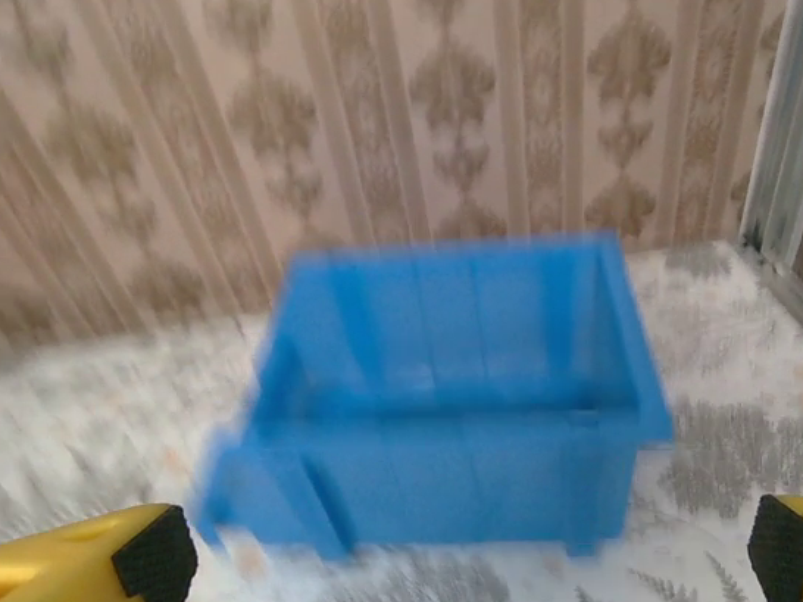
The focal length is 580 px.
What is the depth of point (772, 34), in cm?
45.4
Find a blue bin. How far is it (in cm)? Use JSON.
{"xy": [461, 398], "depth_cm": 41.0}
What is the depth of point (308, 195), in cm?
48.7
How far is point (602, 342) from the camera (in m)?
0.342
